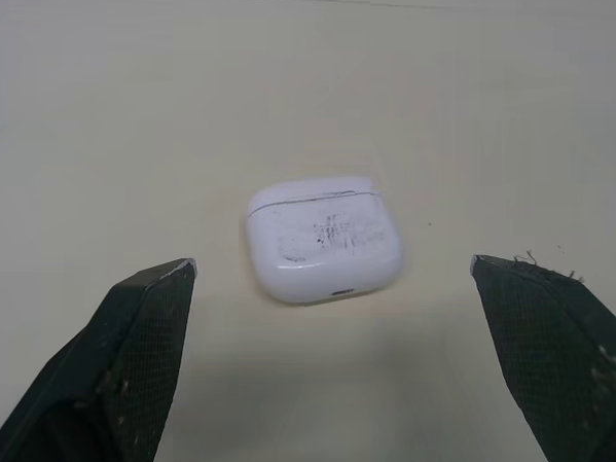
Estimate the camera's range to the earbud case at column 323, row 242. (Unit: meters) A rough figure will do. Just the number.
0.12

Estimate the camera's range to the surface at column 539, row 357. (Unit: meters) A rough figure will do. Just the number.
0.07

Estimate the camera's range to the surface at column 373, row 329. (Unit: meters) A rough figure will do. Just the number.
0.13

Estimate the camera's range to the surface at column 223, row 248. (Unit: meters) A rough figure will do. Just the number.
0.14

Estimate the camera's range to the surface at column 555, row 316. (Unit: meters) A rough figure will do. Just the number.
0.07

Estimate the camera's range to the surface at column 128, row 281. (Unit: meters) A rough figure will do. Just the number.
0.08

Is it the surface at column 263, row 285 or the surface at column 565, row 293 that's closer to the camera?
surface at column 565, row 293

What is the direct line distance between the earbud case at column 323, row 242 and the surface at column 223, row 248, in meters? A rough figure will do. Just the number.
0.04

